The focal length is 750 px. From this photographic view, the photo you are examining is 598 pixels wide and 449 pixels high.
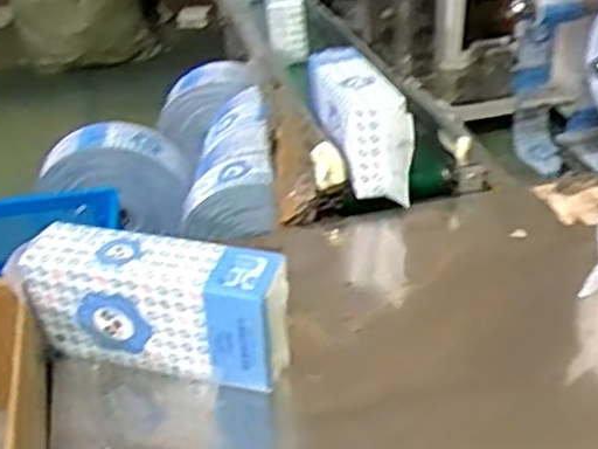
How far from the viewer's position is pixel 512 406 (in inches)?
40.40

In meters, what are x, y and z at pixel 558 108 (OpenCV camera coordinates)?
(0.963, -0.431, 2.778)

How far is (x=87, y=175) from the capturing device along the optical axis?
216.1 centimetres

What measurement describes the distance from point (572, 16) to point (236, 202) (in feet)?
5.002

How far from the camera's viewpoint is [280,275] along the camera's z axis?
2.923ft

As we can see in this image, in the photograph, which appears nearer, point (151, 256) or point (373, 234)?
point (151, 256)

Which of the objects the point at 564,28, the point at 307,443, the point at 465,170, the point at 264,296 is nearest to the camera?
the point at 264,296

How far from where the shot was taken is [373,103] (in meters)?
1.183

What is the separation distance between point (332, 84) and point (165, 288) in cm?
59.3

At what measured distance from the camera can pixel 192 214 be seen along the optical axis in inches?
77.21

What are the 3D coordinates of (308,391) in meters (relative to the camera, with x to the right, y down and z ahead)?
(0.013, 0.226, 1.016)

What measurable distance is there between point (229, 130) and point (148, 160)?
256 millimetres

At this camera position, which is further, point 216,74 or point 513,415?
point 216,74

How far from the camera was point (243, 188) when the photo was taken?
1.955 m

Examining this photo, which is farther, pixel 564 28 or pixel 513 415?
pixel 564 28

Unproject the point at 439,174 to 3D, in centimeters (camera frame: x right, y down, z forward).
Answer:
(24.6, -8.7, 130.6)

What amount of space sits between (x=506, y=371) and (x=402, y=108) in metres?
0.419

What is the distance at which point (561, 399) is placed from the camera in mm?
1057

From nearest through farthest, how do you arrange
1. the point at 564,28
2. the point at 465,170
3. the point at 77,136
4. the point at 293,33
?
the point at 465,170 → the point at 293,33 → the point at 77,136 → the point at 564,28

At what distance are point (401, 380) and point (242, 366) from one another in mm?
239

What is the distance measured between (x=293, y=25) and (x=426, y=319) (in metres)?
1.100

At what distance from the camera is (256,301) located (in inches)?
33.96

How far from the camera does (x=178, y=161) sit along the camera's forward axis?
2.255 metres
